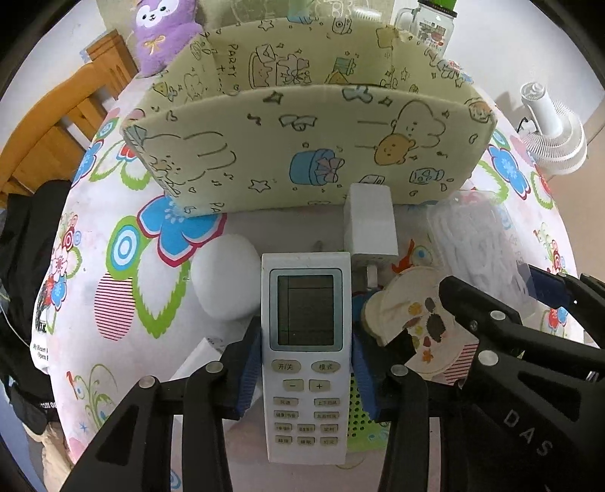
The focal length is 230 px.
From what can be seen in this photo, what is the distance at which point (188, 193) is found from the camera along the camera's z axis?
12.6 cm

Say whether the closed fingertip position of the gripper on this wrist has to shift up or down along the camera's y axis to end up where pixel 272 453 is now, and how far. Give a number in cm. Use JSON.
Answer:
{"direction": "down", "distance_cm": 6.7}

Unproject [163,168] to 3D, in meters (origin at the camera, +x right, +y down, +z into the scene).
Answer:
(-0.076, -0.051, 0.101)

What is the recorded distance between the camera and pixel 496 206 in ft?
0.564

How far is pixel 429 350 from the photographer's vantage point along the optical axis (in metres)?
0.123

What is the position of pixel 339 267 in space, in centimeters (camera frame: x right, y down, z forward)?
(1.6, 0.2, 10.9)

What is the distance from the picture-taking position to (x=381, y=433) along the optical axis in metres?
0.115

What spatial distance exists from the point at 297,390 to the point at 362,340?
0.128 ft

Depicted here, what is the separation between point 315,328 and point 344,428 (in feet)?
0.180

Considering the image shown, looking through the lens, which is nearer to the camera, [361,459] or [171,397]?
[171,397]

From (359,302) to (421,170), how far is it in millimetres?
90

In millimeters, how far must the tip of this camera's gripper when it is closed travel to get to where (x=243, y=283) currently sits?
44

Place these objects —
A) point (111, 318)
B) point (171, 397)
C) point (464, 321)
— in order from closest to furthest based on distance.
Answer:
point (171, 397)
point (464, 321)
point (111, 318)

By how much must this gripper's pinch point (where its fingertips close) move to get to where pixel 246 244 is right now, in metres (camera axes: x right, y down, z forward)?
(-0.037, -0.047, 0.015)

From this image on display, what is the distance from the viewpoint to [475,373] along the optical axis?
1.97 inches

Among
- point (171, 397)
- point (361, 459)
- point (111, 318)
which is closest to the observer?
point (171, 397)

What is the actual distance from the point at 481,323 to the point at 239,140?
132mm

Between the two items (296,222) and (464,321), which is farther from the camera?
(296,222)

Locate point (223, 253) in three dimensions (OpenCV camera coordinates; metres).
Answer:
(-0.052, -0.007, 0.141)

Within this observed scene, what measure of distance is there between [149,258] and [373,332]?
0.171 meters

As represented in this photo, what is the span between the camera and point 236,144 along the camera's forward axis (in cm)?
9.4

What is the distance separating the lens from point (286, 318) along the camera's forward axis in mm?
106

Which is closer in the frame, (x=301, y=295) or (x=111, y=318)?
(x=301, y=295)

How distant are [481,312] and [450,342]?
6.0cm

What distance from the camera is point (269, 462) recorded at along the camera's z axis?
11.5 cm

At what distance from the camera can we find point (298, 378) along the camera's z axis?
100 millimetres

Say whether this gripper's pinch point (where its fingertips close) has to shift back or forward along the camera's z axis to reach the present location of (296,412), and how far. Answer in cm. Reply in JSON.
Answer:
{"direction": "back", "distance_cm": 3.4}
